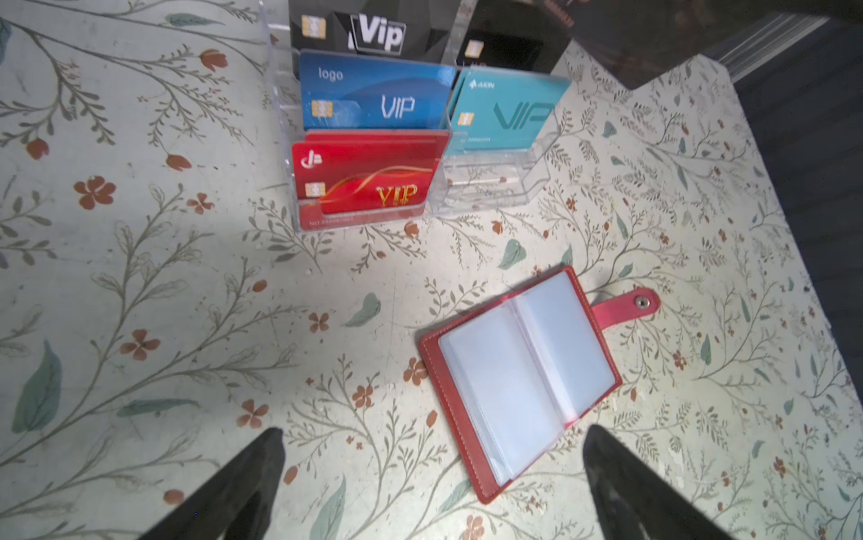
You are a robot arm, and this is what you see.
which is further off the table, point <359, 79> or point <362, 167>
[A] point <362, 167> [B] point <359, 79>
[B] point <359, 79>

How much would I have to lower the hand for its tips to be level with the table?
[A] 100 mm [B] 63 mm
[A] 100 mm

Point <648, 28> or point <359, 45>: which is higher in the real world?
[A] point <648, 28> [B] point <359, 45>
[A] point <648, 28>

